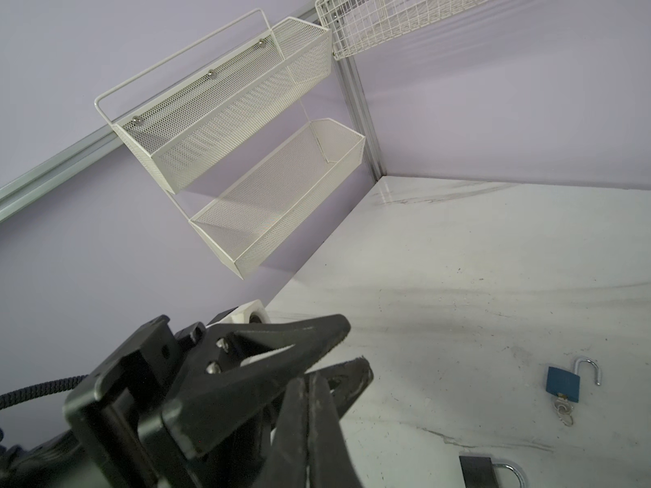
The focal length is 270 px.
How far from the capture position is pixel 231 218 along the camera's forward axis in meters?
0.503

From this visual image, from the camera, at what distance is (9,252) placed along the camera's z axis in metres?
0.333

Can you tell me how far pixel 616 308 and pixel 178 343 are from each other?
459mm

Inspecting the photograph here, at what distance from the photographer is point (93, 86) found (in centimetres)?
34.9

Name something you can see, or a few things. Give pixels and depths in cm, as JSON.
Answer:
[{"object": "key", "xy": [563, 412], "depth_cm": 29.9}, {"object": "black padlock", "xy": [477, 471], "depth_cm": 28.3}, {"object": "blue padlock", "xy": [563, 384], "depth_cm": 30.7}]

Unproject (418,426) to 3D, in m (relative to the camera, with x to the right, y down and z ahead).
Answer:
(0.106, 0.199, 0.335)

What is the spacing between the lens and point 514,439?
298mm

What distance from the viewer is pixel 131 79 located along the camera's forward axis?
368 mm

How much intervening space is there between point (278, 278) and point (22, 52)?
51.5 centimetres

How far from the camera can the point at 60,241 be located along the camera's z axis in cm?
36.6

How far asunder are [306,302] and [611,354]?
1.335 feet

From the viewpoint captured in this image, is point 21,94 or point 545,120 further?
point 545,120

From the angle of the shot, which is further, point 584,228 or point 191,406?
point 584,228

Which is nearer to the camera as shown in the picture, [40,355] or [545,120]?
[40,355]

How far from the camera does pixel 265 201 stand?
54.0 cm

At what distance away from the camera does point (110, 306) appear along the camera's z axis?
0.424 metres

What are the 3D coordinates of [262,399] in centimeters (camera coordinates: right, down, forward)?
(-2.5, 5.7, 10.7)

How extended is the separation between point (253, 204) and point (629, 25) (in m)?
0.569
